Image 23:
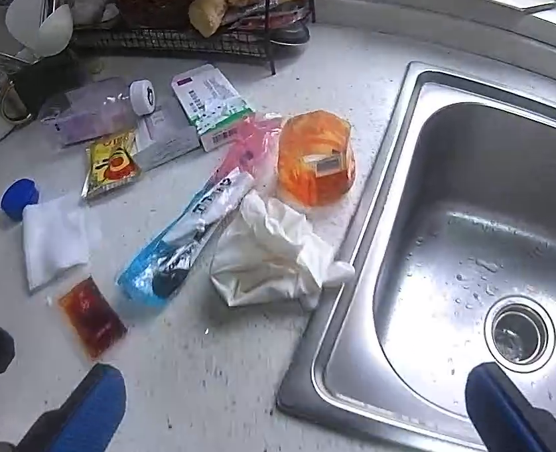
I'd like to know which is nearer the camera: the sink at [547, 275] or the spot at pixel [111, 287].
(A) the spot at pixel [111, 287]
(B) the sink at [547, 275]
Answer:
(A)
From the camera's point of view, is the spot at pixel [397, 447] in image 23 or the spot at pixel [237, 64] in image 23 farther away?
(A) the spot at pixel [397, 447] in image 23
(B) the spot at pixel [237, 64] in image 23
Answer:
(B)
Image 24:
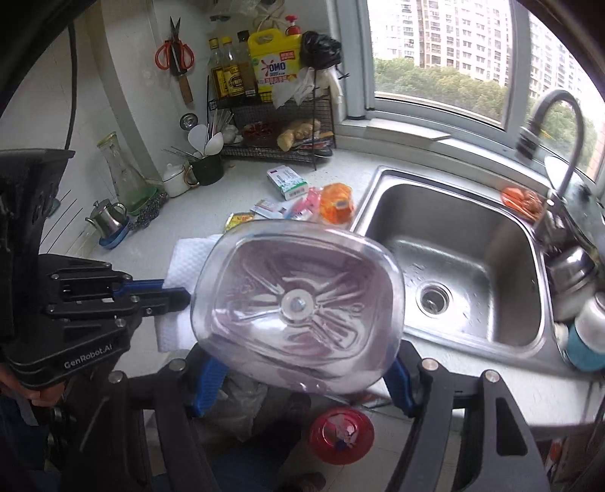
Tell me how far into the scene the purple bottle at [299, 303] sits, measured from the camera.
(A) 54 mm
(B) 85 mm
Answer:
(B)
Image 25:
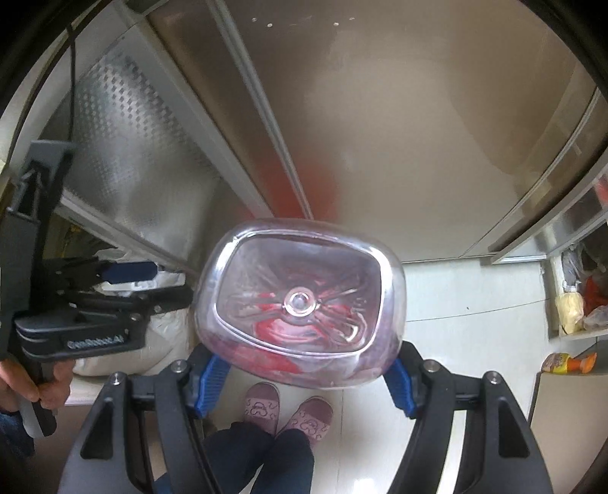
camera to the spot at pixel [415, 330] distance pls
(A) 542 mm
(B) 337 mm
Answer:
(A)
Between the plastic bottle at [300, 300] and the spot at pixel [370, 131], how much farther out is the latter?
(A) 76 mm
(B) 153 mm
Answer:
(A)
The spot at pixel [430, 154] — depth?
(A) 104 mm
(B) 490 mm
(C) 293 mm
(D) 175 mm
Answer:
(D)
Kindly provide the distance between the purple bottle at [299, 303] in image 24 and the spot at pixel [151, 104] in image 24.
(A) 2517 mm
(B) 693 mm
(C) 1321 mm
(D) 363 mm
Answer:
(B)
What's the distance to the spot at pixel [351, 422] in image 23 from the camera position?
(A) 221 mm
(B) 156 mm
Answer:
(A)
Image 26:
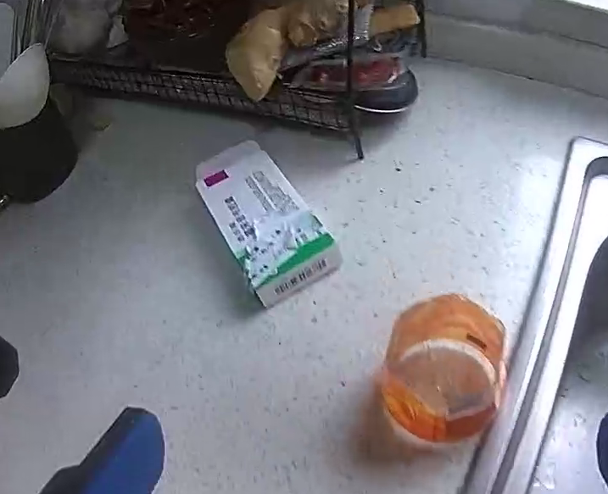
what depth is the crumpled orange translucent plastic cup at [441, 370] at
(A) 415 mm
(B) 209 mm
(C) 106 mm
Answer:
(B)
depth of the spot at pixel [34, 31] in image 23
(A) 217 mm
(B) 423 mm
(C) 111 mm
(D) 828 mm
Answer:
(B)
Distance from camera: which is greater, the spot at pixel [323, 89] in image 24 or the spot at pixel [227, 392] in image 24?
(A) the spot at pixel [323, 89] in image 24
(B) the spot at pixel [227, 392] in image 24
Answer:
(B)
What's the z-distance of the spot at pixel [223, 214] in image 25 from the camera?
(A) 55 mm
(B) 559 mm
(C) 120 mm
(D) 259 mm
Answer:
(D)
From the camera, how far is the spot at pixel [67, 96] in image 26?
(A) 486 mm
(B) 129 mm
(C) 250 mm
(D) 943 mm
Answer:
(A)
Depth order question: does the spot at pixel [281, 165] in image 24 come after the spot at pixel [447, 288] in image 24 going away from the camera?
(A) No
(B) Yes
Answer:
(B)
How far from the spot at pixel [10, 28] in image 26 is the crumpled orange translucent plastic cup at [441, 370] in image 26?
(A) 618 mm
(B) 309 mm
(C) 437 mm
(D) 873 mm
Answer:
(C)
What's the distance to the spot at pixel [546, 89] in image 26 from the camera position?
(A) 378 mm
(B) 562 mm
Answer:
(A)
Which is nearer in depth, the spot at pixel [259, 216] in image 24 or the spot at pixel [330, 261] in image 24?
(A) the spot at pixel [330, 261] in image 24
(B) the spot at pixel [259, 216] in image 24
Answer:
(A)
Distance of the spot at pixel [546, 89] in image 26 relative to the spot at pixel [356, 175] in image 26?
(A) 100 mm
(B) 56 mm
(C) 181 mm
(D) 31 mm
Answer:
(C)
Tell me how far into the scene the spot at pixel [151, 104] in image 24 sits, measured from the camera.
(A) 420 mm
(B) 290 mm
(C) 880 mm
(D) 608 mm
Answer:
(A)
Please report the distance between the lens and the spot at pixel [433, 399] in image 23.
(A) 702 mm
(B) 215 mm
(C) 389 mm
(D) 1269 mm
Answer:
(C)
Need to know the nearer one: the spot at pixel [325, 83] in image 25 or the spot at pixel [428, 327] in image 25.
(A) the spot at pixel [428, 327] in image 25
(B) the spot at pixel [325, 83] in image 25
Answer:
(B)
